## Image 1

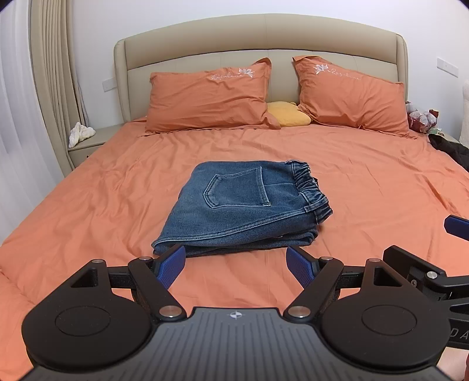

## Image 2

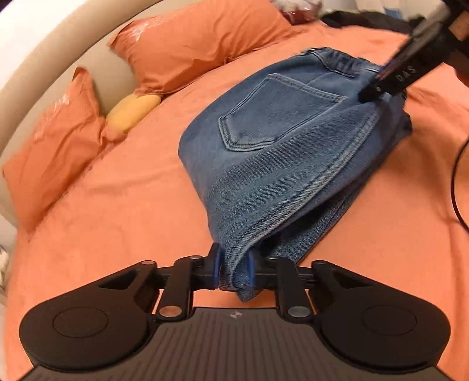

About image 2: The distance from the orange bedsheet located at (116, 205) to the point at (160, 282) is 0.394 m.
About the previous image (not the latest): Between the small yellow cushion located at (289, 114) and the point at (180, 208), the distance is 0.802 m.
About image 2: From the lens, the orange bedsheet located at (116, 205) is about 0.419 m away.
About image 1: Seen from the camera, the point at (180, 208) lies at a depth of 0.439 m.
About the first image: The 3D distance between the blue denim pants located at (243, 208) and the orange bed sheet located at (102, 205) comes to 0.432 m.
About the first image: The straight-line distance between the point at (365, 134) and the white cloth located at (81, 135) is 1.835 m.
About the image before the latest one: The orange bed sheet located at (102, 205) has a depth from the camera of 0.562 m.
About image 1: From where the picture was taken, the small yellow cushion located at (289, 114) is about 1.001 m away.
